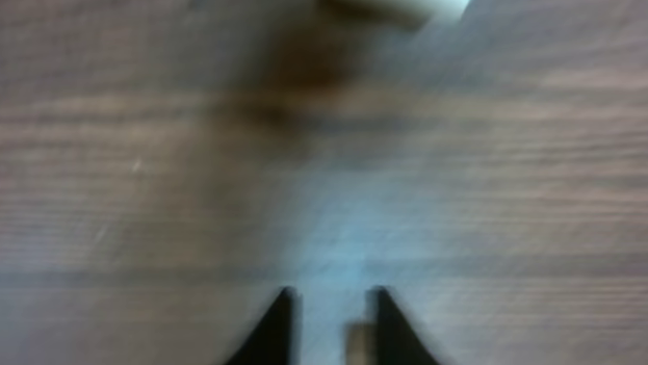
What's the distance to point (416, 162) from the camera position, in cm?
12.2cm

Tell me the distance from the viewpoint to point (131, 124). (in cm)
12.1cm

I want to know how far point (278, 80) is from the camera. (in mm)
112mm

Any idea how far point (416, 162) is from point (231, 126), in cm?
6.7cm

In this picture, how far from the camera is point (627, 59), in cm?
10.5cm

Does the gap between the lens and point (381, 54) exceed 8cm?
Yes

